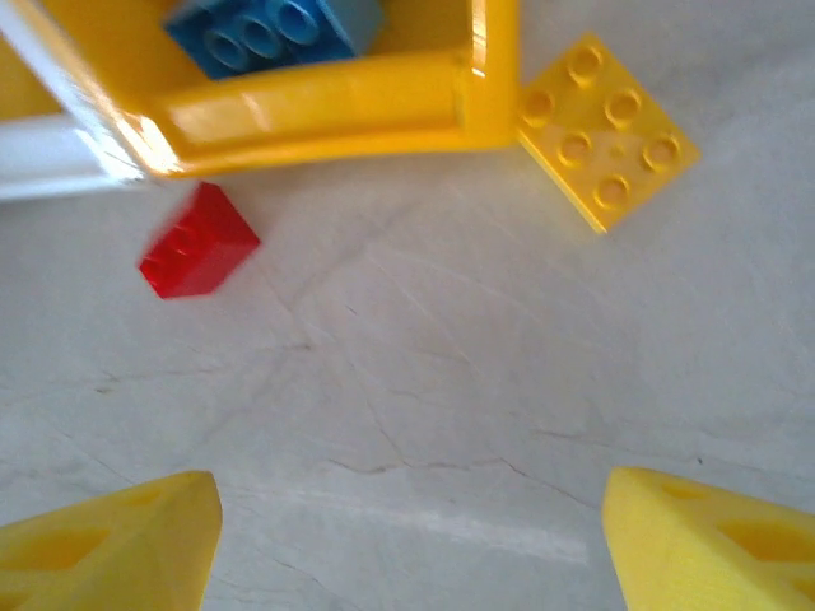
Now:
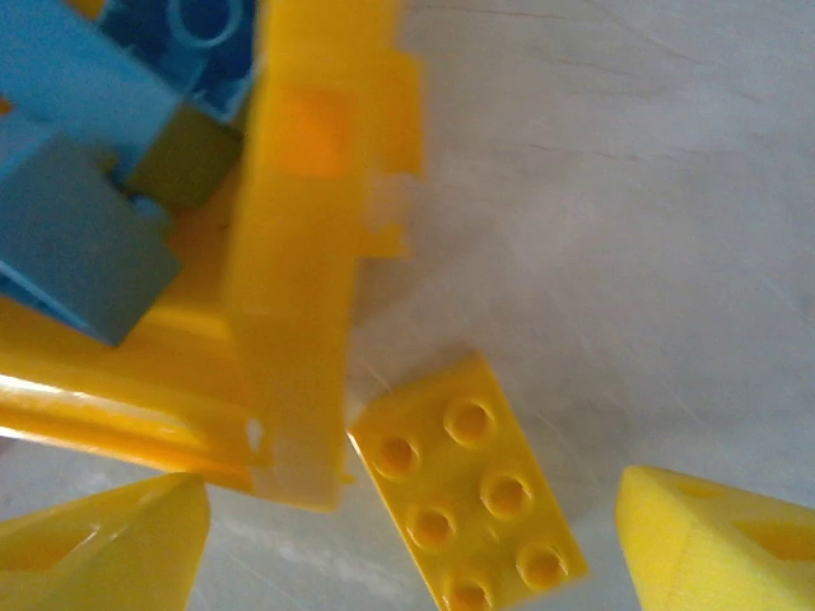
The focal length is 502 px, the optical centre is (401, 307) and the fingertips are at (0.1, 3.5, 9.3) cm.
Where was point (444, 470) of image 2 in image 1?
[574, 107]
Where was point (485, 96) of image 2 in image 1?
out of view
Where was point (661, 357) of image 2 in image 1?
[732, 13]
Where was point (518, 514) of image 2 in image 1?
[635, 115]
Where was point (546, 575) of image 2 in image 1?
[667, 157]
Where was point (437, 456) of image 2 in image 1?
[567, 98]
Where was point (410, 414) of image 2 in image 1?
[545, 75]
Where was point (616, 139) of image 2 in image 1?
out of view
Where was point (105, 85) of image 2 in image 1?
out of view
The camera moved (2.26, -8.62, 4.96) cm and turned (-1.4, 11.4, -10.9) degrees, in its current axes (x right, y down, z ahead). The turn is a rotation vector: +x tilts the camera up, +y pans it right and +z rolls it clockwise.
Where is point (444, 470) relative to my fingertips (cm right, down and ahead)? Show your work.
Match in image 1: (574, 107)
Lens distortion: small
With the camera's turn undone = (574, 107) rotated by (1.4, -11.4, 10.9) degrees = (503, 129)
Disparity in y = 129 - 470 = -341 px
Pixels from centre = 129 - 307 = -178 px
Depth = (focal length * move down - pixels from centre * move ahead) / disparity = (502 * (-8.62) - (-178) * 4.96) / (-341) = (-4327.24 - (-882.88)) / (-341) = -3444.36 / (-341) = 10.1 cm
Right of the camera = (x - centre x) * depth / focal length = (444 - 401) * 10.1 / 502 = 0.9 cm
Down from the camera = (y - centre y) * depth / focal length = (470 - 307) * 10.1 / 502 = 3.3 cm
From the fingertips = (right, down, depth) - fingertips = (0.9, 3.3, 10.1) - (0.1, 3.5, 9.3) = (0.8, -0.2, 0.8) cm
Between the fingers? maybe
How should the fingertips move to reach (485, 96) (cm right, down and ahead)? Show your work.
Match in image 1: out of view, so can't triangulate
Depth by eye: about 11.4 cm
Right of the camera = (x - centre x) * depth / focal length = (485 - 401) * 11.4 / 502 = 1.9 cm
Down from the camera = (y - centre y) * depth / focal length = (96 - 307) * 11.4 / 502 = -4.8 cm
From the fingertips = (right, down, depth) - fingertips = (1.9, -4.8, 11.4) - (0.1, 3.5, 9.3) = (1.8, -8.3, 2.1) cm
Between the fingers? no
